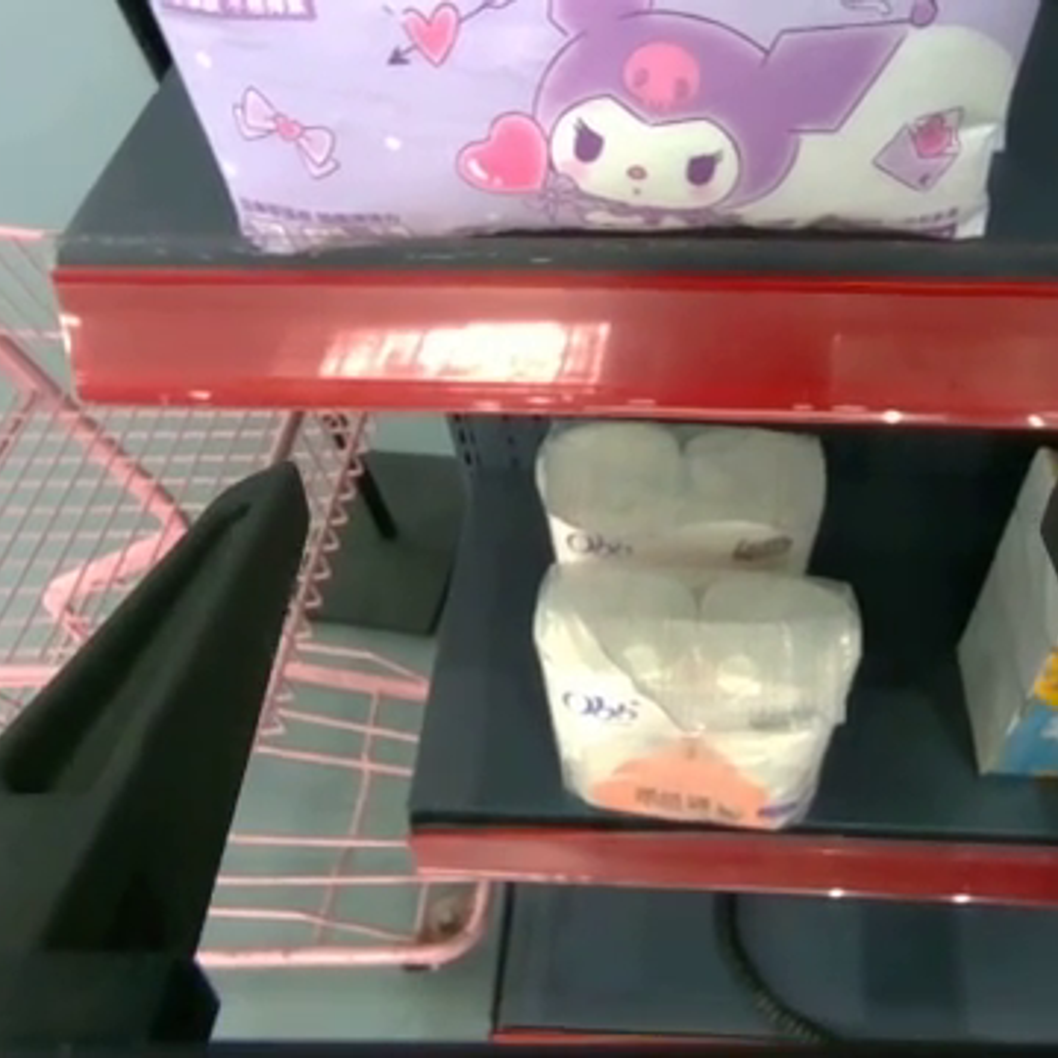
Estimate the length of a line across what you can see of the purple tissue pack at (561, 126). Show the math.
True size ≈ 18.8 cm
Opposite edges: (204, 126), (1003, 126)
Size in the image = 1003 - 204 = 799 px
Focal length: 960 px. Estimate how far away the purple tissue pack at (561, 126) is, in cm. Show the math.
Depth = focal length × true size / size in the image = 960 × 18.8 / 799 = 22.6 cm
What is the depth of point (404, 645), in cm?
122.4
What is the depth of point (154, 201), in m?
0.270
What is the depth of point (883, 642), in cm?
65.6
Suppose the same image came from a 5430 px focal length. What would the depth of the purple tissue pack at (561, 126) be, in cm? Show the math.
Depth = focal length × true size / size in the image = 5430 × 18.8 / 799 = 127.8 cm
